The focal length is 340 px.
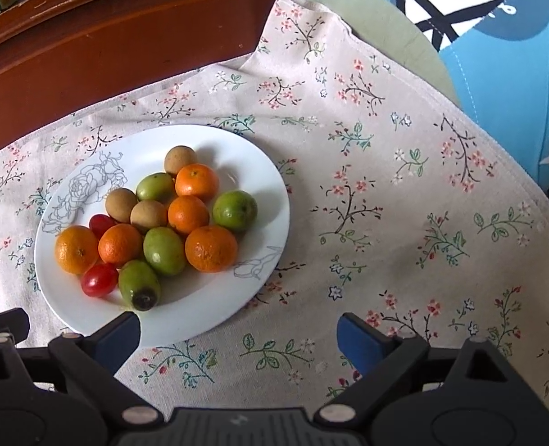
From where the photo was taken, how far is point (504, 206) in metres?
0.187

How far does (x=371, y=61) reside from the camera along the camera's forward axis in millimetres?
247

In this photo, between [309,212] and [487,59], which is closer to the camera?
[487,59]

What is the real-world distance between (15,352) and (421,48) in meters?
0.279

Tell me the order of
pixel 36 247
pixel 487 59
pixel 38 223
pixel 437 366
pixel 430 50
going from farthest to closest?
pixel 38 223
pixel 36 247
pixel 430 50
pixel 487 59
pixel 437 366

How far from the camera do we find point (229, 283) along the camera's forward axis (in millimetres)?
212

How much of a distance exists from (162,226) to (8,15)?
25.9 cm

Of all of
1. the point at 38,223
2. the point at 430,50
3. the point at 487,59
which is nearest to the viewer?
the point at 487,59

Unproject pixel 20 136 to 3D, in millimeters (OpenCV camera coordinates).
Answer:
(-301, -110, 308)

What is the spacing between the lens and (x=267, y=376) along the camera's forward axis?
0.616 ft

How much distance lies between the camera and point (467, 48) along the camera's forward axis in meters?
0.168

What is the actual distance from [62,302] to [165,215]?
98 millimetres

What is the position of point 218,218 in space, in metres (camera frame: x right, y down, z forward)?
(-0.038, -0.003, 0.224)

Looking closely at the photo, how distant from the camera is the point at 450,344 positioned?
193 mm

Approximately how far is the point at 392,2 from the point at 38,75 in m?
0.347

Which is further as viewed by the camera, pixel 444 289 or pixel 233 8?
pixel 233 8

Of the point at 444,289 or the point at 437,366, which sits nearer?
the point at 437,366

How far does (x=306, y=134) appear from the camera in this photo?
0.303m

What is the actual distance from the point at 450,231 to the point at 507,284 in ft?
0.202

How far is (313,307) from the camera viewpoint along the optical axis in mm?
213

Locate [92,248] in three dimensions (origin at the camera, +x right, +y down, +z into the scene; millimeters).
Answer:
(-128, 17, 212)

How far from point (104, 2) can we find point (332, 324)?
1.139ft

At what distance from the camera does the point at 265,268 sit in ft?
0.707
